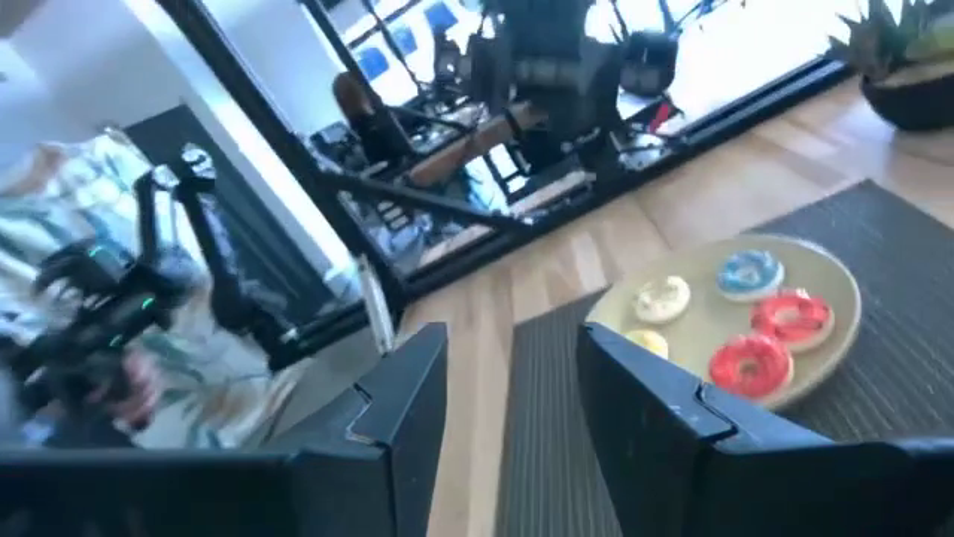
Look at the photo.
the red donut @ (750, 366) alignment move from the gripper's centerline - right: 16.4 centimeters, down: 10.9 centimeters
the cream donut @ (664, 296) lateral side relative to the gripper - right
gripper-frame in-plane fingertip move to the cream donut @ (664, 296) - right: 15.0 centimeters, down: 11.1 centimeters
